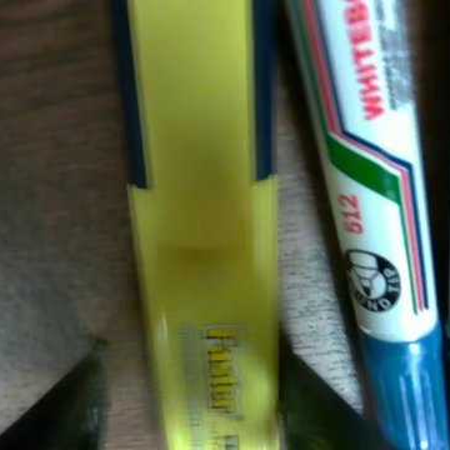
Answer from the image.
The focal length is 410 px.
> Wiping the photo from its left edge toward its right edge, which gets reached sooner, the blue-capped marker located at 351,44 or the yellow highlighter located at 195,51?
the yellow highlighter
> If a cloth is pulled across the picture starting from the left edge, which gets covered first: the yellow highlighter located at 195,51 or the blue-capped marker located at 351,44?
the yellow highlighter
